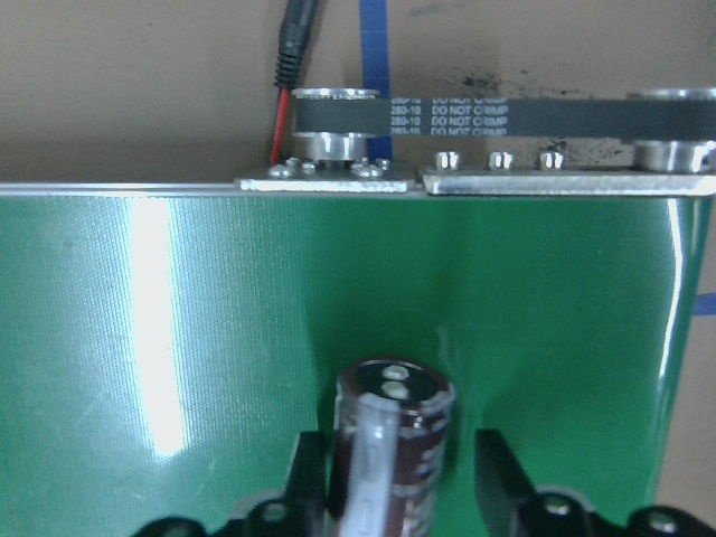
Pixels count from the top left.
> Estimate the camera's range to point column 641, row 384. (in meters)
Approx. 0.152m.
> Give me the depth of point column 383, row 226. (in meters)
Approx. 0.142m.
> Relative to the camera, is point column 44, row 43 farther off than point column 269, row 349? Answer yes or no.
Yes.
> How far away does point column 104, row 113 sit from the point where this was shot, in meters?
Approx. 0.199m.
